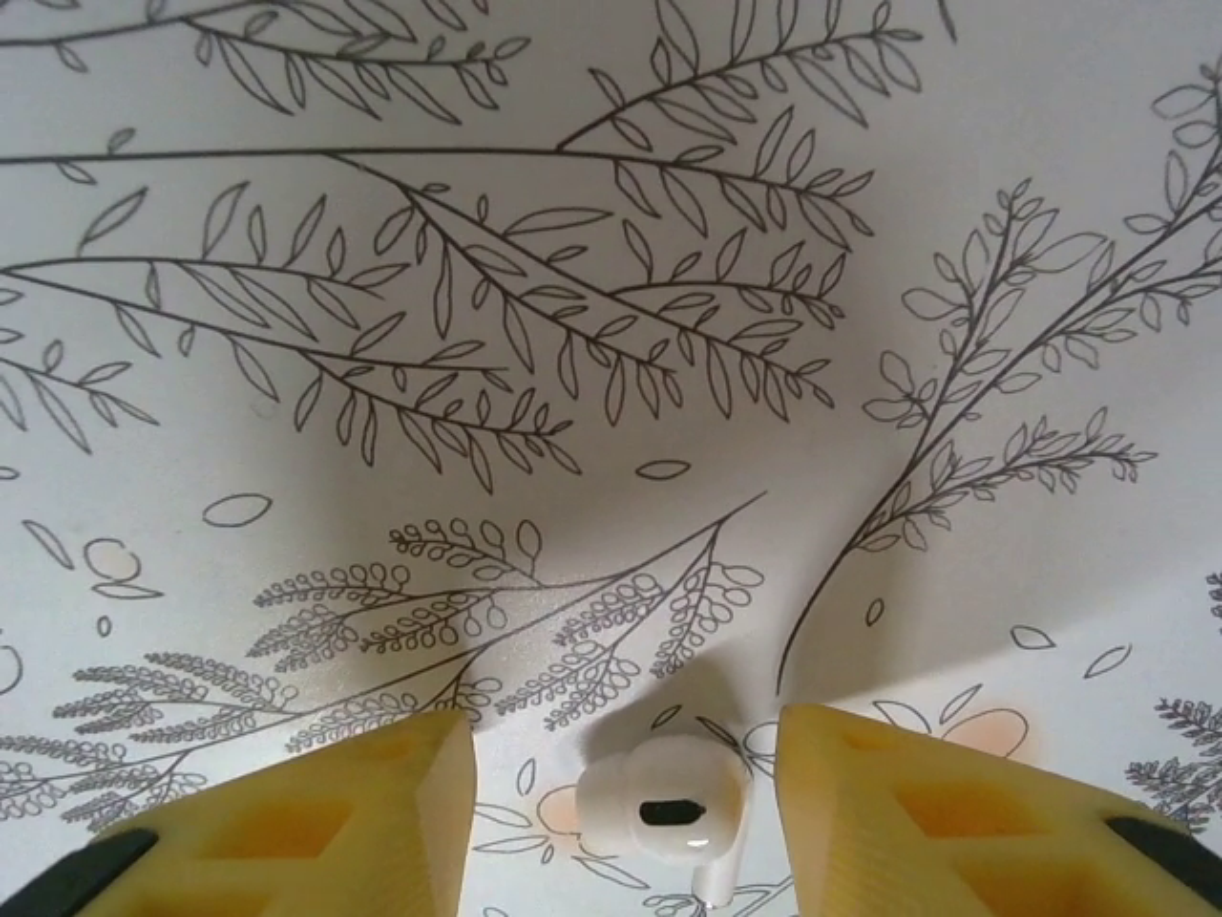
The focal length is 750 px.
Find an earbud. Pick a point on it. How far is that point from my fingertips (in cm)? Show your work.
Where the fingertips would meet: pixel (626, 742), depth ~ 9.3 cm
Earbud: pixel (659, 809), depth ~ 9.6 cm
Forward = object depth - fingertip depth = 9.6 - 9.3 = 0.3 cm
Right of the fingertips ~ 0.4 cm
Down from the fingertips ~ 1.0 cm
Distance = sqrt(forward**2 + right**2 + down**2) = sqrt(0.3**2 + 0.4**2 + 1.0**2) = 1.1 cm
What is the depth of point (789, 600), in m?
0.091
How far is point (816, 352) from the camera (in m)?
0.078
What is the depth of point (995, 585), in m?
0.092
